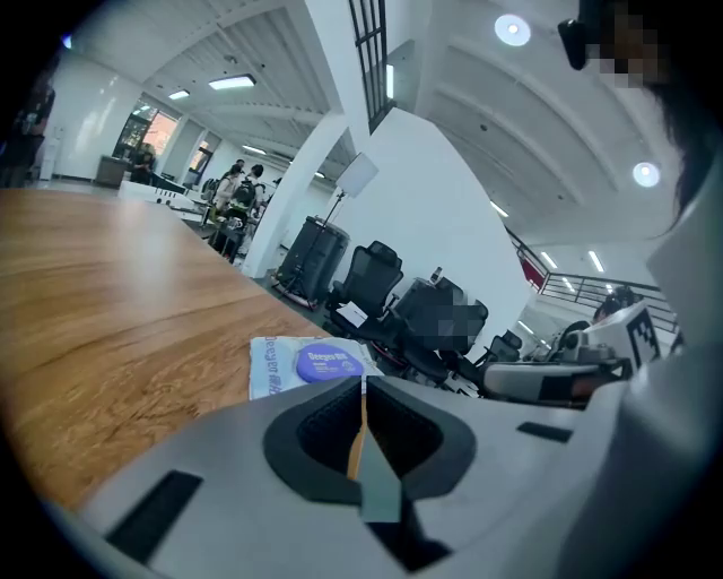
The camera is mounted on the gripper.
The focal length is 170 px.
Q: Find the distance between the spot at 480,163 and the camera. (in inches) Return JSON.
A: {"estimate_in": 162.0}
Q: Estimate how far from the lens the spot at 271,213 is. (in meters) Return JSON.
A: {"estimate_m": 1.796}
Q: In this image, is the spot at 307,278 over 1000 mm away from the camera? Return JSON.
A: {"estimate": true}
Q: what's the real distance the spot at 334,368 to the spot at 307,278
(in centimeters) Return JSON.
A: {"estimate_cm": 191.4}
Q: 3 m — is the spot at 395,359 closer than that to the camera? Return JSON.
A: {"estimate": true}
